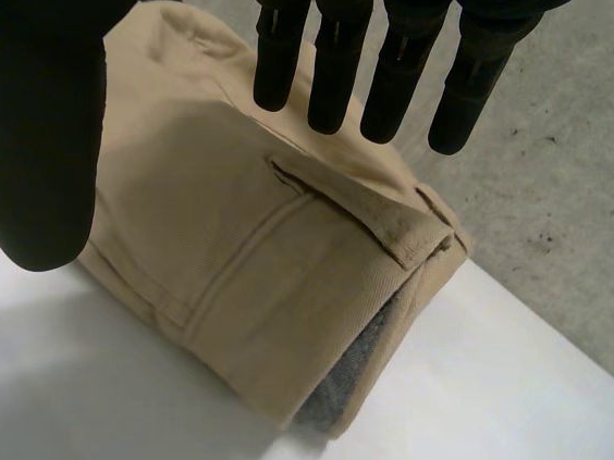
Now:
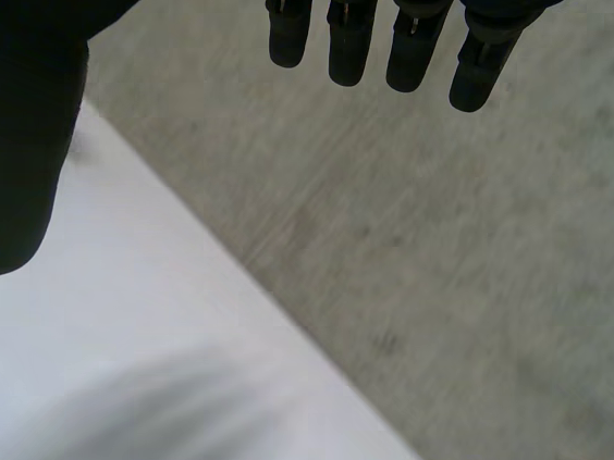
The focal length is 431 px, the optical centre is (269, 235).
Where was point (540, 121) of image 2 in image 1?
out of view
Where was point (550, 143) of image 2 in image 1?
out of view
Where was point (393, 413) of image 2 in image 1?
[549, 311]
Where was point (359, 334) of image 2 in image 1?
[510, 236]
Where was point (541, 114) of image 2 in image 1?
out of view
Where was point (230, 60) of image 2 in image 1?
out of view
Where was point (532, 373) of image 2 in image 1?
out of view
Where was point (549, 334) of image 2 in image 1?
out of view
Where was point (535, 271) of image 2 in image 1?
out of view
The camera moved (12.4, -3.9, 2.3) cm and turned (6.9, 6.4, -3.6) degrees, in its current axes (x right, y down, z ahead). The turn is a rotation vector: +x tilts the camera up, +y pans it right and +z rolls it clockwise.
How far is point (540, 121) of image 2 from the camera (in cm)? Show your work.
Match in image 1: out of view, so can't triangulate
Estimated depth ~ 45.6 cm
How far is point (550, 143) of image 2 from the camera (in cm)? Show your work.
Match in image 1: out of view, so can't triangulate
Estimated depth ~ 45.1 cm
